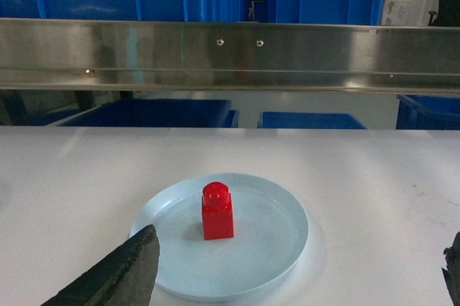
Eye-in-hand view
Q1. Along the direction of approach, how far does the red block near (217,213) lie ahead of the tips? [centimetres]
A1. 19.6

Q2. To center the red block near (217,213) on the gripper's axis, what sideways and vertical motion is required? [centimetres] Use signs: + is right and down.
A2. -7.0, 15.0

